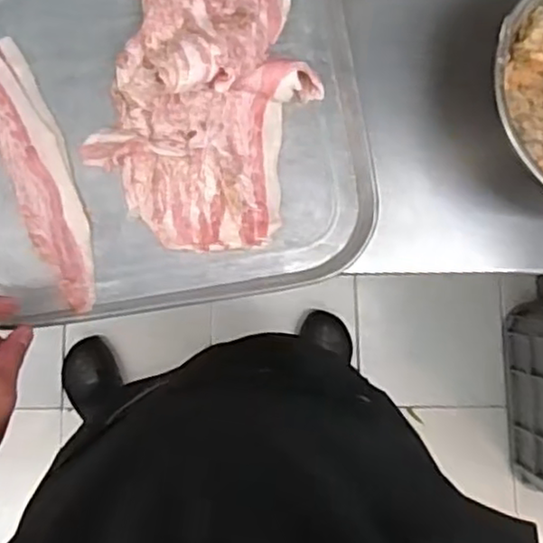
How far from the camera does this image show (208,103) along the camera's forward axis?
51.9 cm

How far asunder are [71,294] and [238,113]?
0.20 metres

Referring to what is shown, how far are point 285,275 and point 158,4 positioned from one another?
243 millimetres

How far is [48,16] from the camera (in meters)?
0.54

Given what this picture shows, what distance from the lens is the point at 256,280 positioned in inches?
21.48

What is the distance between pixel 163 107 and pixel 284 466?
0.975 ft

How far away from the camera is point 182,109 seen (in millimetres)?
516

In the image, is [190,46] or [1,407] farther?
[190,46]

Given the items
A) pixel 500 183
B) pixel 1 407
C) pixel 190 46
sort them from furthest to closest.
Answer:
1. pixel 500 183
2. pixel 190 46
3. pixel 1 407

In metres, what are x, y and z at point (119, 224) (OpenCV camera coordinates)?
(-0.126, -0.040, 0.539)

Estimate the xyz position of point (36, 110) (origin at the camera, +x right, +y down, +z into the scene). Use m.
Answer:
(-0.197, -0.134, 0.527)

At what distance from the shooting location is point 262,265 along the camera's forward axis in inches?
21.58

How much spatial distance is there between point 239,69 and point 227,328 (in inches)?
35.75

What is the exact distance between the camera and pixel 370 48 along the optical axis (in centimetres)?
66.8

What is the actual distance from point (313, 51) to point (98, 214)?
0.750 feet

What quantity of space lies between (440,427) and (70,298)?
102.5 cm

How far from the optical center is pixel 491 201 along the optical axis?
0.65 meters

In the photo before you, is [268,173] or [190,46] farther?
[268,173]

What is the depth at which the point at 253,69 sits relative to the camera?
1.675 feet

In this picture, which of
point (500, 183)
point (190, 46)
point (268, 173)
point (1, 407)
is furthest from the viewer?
point (500, 183)

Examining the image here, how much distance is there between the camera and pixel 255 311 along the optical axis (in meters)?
1.36

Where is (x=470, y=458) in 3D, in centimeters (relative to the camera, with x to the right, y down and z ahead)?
(37.8, 35.2, 140.2)
